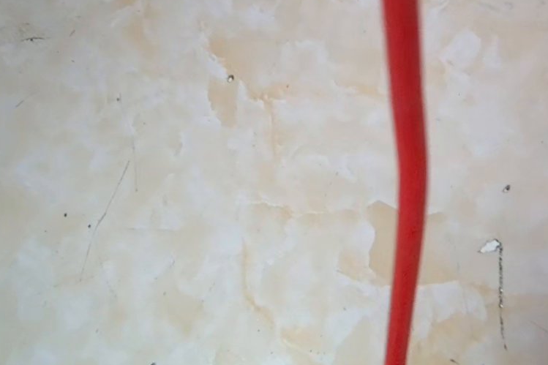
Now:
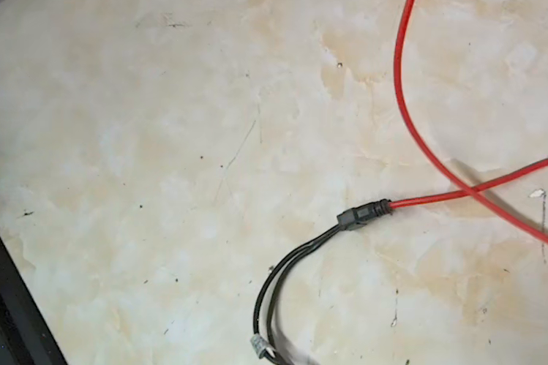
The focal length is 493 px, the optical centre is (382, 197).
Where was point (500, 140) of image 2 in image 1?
[437, 171]
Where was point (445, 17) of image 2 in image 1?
[360, 4]
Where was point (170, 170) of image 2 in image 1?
[27, 235]
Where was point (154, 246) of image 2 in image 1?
[10, 341]
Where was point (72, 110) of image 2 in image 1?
out of view
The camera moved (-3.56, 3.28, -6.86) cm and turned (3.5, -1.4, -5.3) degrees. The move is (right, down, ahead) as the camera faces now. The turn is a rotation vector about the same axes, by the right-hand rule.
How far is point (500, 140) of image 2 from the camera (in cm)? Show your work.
Same point in image 1: (437, 171)
Lens distortion: small
Without the rotation = (437, 171) rotated by (-3.5, 1.4, 5.3) degrees = (450, 207)
Parallax in y = 207 - 140 = 67 px
Pixels from centre = 207 - 197 = 10 px
Depth = (focal length · move down - pixels from centre · move ahead) / parallax = (493 · 3.28 - 10 · (-6.86)) / 67 = (1617.04 - (-68.6)) / 67 = 1685.64 / 67 = 25.2 cm
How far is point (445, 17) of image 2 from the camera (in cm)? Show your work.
Same point in image 1: (360, 4)
Lens distortion: small, but non-square pixels can throw off triangulation
Estimated depth ≈ 29.9 cm
